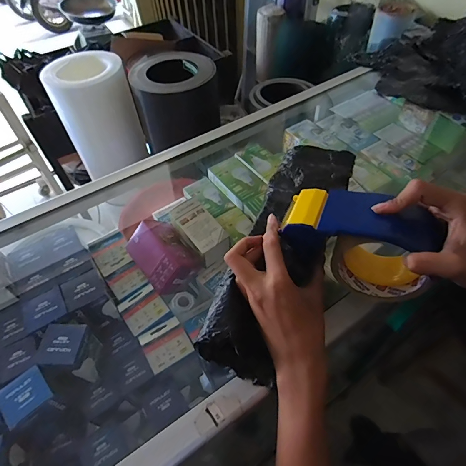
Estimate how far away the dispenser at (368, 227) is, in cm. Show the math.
Edges: (285, 214), (427, 280)
Physical span ~ 15.5 cm
Span in the image = sqrt((427 - 285)**2 + (280 - 214)**2) = 157 px
Focal length ~ 330 px
Distance from the camera = focal length * physical span / span in the image = 330 * 15.5 / 157 = 32.6 cm
